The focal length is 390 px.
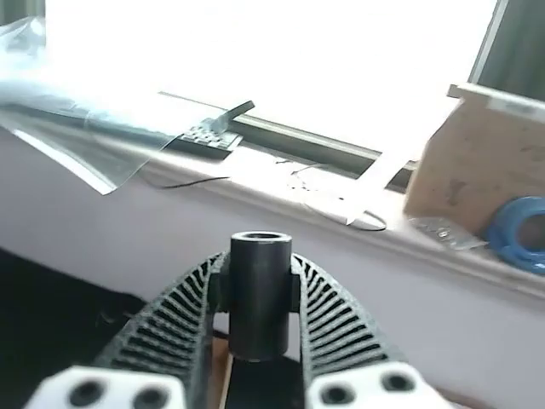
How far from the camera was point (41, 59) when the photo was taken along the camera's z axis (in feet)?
2.368

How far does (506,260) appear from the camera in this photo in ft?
1.541

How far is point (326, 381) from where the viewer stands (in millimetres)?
77

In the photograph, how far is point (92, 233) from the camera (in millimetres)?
654

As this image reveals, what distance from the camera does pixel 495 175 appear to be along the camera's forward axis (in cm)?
47.9

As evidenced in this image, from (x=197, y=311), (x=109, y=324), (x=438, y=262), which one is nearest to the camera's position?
(x=197, y=311)

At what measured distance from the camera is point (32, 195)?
0.667 metres

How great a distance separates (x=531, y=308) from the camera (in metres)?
0.495

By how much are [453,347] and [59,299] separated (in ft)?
2.048

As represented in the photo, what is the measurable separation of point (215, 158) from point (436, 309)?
383mm

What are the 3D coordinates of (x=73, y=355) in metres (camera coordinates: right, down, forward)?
(-0.279, 0.221, 0.557)

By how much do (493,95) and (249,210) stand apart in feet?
1.123

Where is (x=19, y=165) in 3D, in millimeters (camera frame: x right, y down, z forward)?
(-422, -60, 658)

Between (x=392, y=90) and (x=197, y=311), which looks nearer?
(x=197, y=311)

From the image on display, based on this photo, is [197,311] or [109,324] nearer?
[197,311]

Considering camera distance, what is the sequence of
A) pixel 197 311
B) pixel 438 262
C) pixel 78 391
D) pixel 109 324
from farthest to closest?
pixel 109 324 → pixel 438 262 → pixel 197 311 → pixel 78 391

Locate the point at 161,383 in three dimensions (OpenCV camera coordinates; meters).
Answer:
(-0.021, 0.035, 0.075)

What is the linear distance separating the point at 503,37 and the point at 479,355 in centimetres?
49.2

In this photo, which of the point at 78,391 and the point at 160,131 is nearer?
the point at 78,391

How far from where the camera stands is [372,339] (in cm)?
9.2

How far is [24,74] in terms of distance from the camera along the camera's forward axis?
0.612 metres

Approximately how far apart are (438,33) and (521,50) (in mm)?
134

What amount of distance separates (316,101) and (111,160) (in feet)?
1.371
